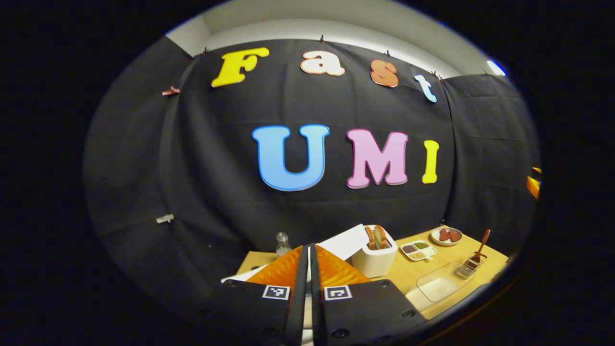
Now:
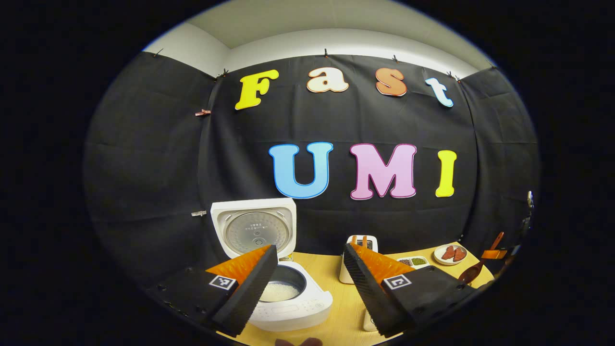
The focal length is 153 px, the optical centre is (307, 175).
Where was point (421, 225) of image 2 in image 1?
[412, 210]
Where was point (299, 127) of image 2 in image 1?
[290, 108]
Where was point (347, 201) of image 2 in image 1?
[342, 190]
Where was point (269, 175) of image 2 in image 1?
[251, 163]
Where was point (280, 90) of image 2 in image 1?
[270, 68]
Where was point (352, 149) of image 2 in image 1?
[349, 134]
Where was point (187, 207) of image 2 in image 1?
[150, 212]
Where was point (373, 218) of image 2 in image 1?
[369, 207]
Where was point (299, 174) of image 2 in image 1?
[290, 161]
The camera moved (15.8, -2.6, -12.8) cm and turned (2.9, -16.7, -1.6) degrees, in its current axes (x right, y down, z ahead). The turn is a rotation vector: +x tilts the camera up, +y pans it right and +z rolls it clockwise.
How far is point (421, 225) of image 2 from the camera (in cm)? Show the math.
In image 1: (412, 210)
Lens distortion: too large to triangulate
Depth by eye ~ 62.9 cm
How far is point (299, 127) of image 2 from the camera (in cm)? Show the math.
In image 1: (290, 108)
Lens distortion: too large to triangulate
Depth by eye ~ 75.9 cm
